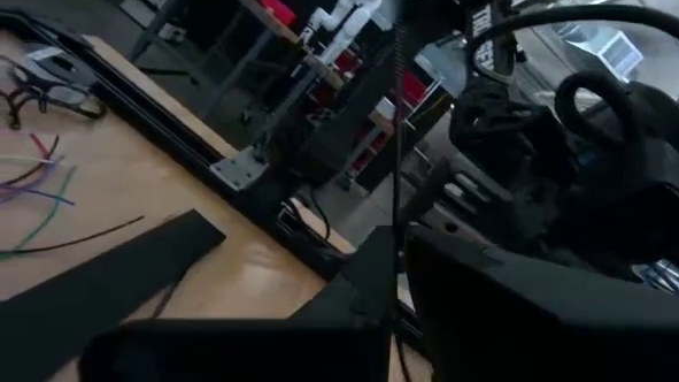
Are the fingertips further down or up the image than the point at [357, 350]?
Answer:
Up
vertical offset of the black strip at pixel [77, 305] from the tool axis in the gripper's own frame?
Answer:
Down: 4.1in
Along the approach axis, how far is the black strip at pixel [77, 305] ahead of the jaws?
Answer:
3.9in
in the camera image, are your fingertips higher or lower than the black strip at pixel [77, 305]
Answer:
Higher
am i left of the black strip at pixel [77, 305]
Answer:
Nope
